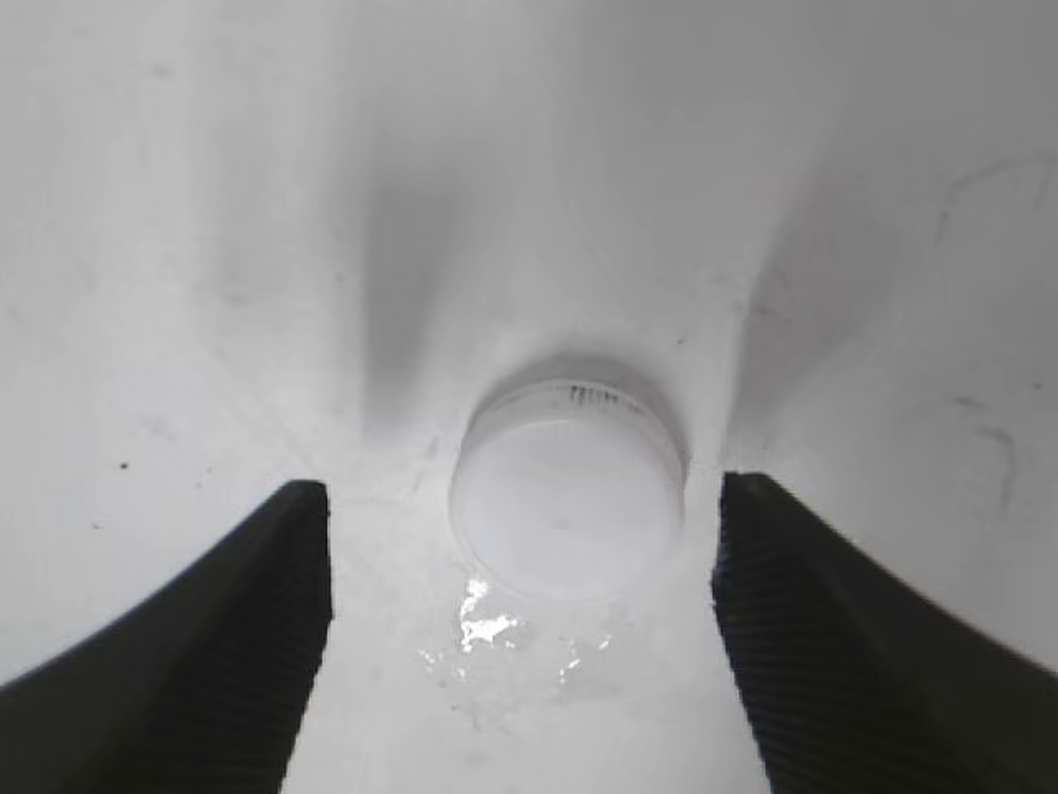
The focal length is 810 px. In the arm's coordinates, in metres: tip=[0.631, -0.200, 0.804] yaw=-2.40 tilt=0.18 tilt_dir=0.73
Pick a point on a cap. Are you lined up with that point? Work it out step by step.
Cap: at (566, 487)
Where the gripper would land: (536, 496)
Offset right in the picture ~ 0.004 m
Offset up in the picture ~ 0.002 m
Picture right, in the arm's axes = (cos(yaw), sin(yaw)) = (cos(-2.40), sin(-2.40)) = (-0.737, -0.675)
Picture up, in the arm's axes = (-sin(yaw), cos(yaw)) = (0.675, -0.737)
Move = offset right * picture right + offset up * picture up = 0.004 * (-0.737, -0.675) + 0.002 * (0.675, -0.737) = (-0.002, -0.004) m
New position = tip + move = (0.631, -0.200) + (-0.002, -0.004) = (0.629, -0.204) m
Length of the move = sqrt((-0.002)**2 + (-0.004)**2) = 0.004 m
Lined up (within 0.02 m)? 0.004 < 0.02, so yes
